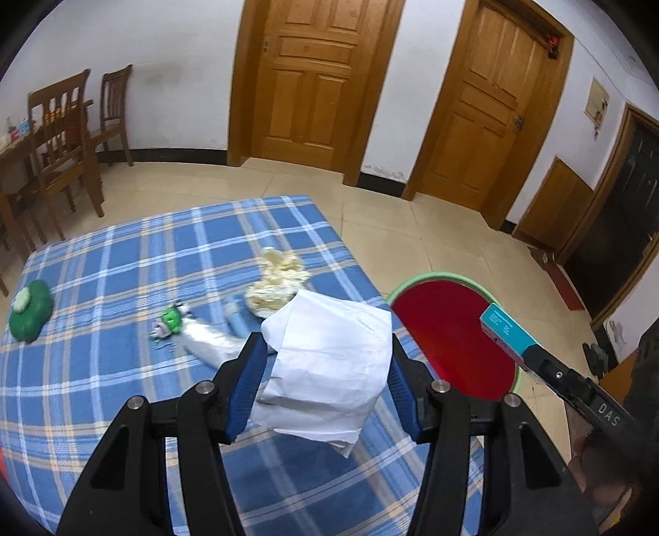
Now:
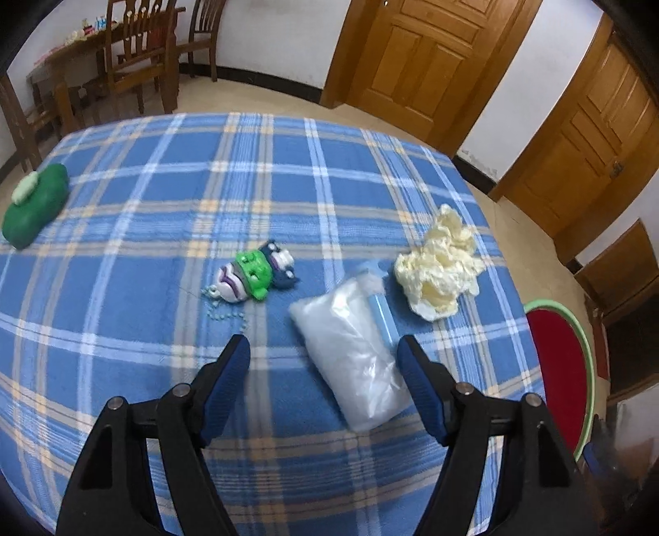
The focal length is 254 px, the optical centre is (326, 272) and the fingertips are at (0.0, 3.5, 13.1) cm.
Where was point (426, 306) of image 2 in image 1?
[265, 311]
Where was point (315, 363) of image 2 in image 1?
[204, 361]
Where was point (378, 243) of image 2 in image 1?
[241, 284]
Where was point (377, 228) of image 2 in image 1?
[241, 274]
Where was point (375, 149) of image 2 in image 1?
[241, 216]
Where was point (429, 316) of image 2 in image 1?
[269, 316]
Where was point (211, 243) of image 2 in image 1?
[149, 310]
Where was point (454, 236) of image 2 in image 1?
[282, 263]
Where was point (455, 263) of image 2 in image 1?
[281, 280]
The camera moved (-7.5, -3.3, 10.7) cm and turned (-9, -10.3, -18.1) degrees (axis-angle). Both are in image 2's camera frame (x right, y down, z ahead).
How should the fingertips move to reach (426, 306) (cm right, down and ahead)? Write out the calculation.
Same point in image 1: (265, 311)
Lens distortion: small
Without the rotation = (265, 311) rotated by (9, 10.3, 18.1) degrees = (309, 258)
Parallax in x = 309 − 426 = -117 px
Pixels from centre = 309 − 326 = -17 px
Depth = (focal length × move right − pixels from centre × move ahead) / parallax = (254 × (-7.5) − (-17) × 10.7) / (-117) = (-1905 − (-181.9)) / (-117) = -1723.1 / (-117) = 14.7 cm
Right of the camera ≈ 6.1 cm
Down from the camera ≈ 2.0 cm
Offset = (right, down, depth) − fingertips = (6.1, 2.0, 14.7) − (0.0, 3.5, 13.1) = (6.1, -1.5, 1.6) cm
Between the fingers? no
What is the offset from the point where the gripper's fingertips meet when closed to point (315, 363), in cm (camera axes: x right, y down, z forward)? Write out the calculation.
Same point in image 1: (204, 361)
Lens distortion: large, but it has little effect on this depth
Without the rotation = (204, 361) rotated by (9, 10.3, 18.1) degrees = (245, 283)
Parallax in y = 283 − 363 = -80 px
Pixels from centre = 283 − 272 = 11 px
Depth = (focal length × move down − pixels from centre × move ahead) / parallax = (254 × (-3.3) − 11 × 10.7) / (-80) = (-838.2 − 117.7) / (-80) = -955.9 / (-80) = 11.9 cm
Right of the camera ≈ -0.5 cm
Down from the camera ≈ 4.5 cm
Offset = (right, down, depth) − fingertips = (-0.5, 4.5, 11.9) − (0.0, 3.5, 13.1) = (-0.5, 1.0, -1.2) cm
Between the fingers? yes
